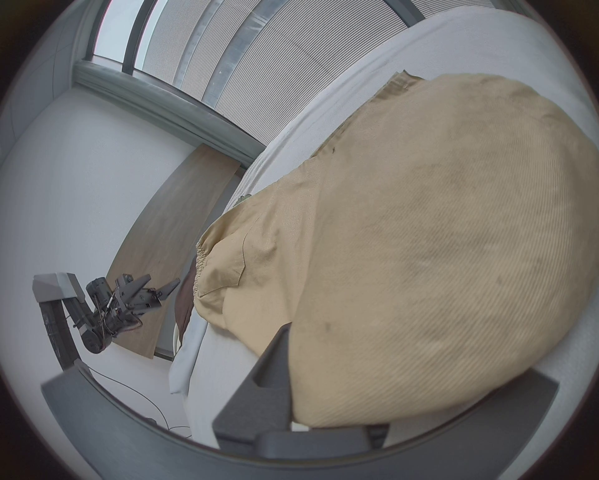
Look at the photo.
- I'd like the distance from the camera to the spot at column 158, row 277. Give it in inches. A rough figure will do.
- Approximately 28 in
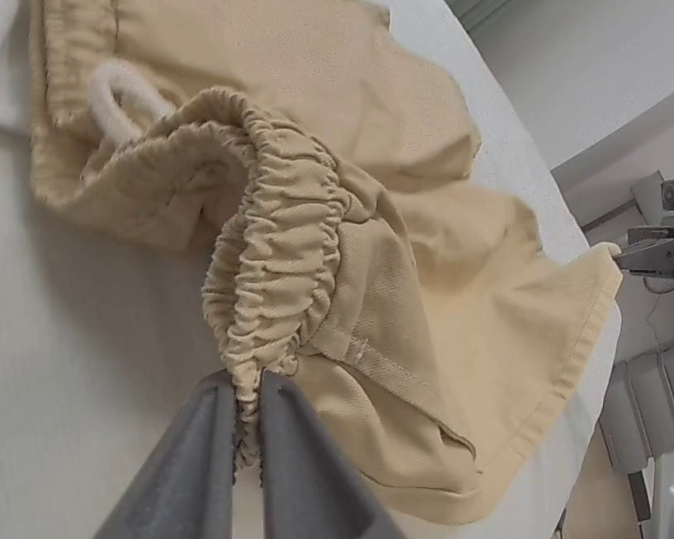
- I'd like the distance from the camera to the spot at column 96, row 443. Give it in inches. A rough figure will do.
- Approximately 5 in
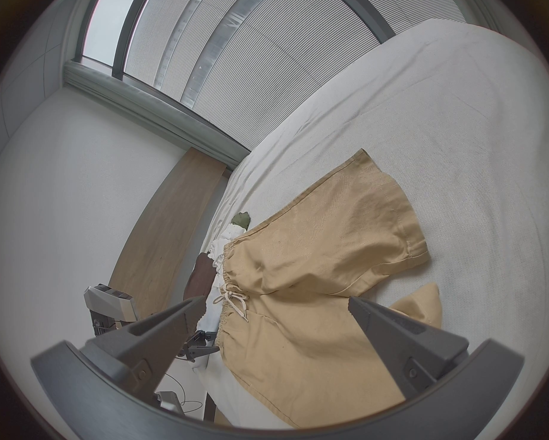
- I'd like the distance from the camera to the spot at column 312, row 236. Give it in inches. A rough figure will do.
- Approximately 10 in
